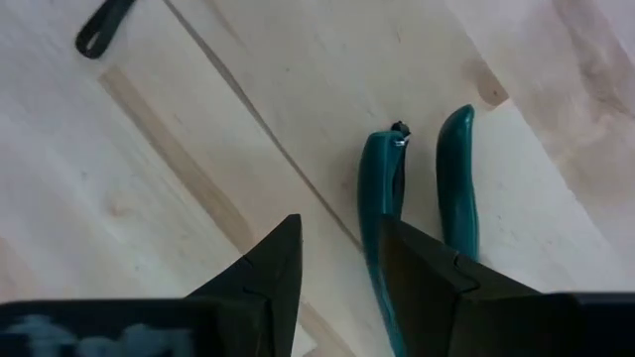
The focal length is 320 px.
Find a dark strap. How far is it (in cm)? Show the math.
Pixel: (97, 31)
Edge pixels: (92, 17), (115, 31)
Size in the image = √((115 − 92)² + (31 − 17)²) = 27 px
Actual size ≈ 1.1 cm
Distance from the camera = focal length × actual size / size in the image = 320 × 1.1 / 27 = 13.0 cm
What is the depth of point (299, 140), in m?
0.137
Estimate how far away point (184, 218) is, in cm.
14.6
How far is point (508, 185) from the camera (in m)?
0.142
